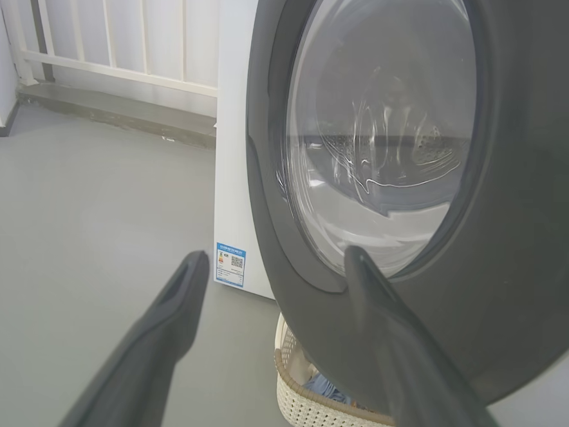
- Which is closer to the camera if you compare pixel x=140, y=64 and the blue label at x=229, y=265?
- The blue label at x=229, y=265.
